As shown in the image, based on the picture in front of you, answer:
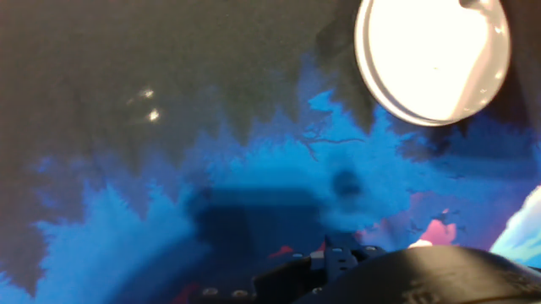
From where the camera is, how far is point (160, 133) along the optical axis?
282mm

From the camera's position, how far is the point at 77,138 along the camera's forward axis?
0.267 m

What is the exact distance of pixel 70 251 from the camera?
268mm

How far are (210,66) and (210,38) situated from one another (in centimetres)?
2.1

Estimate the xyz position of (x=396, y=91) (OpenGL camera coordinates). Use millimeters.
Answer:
(98, 51, -314)

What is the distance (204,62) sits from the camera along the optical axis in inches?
11.44

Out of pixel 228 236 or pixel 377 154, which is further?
pixel 377 154

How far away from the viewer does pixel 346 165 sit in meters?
0.324

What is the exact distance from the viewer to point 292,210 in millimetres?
312

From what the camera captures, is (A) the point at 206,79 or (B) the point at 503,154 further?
(B) the point at 503,154

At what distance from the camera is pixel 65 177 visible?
0.266 m

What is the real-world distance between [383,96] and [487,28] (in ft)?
0.354

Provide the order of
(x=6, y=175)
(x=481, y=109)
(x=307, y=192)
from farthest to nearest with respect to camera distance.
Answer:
(x=481, y=109) > (x=307, y=192) > (x=6, y=175)

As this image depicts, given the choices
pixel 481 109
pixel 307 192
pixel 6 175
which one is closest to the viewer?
pixel 6 175

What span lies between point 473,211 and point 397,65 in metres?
0.160

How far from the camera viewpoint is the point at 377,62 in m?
0.310

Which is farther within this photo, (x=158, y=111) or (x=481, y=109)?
(x=481, y=109)

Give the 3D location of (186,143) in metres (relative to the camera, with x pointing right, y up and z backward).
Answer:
(-0.067, 0.008, -0.288)

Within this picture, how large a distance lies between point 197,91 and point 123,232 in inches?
4.58

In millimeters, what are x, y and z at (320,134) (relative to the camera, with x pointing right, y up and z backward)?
(37, 16, -318)

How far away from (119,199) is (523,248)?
0.374 m

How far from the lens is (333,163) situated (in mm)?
321
